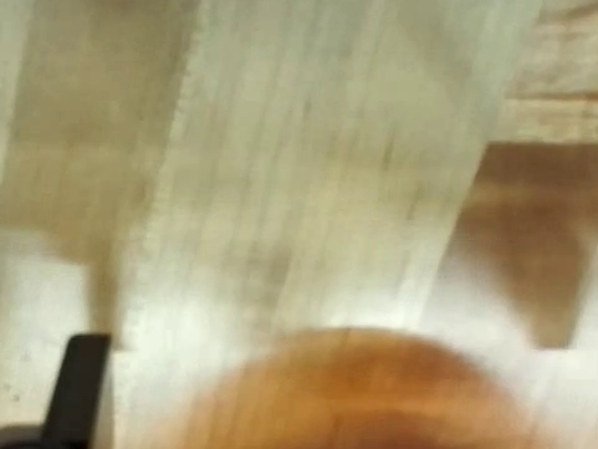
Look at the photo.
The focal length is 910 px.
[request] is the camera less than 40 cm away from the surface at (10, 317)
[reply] Yes
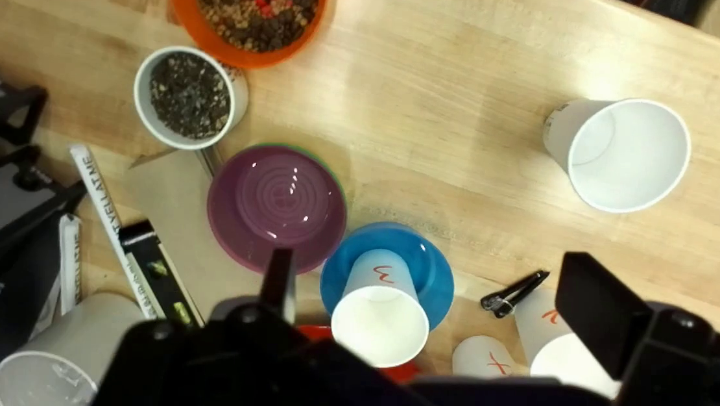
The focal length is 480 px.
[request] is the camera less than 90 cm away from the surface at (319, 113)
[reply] Yes
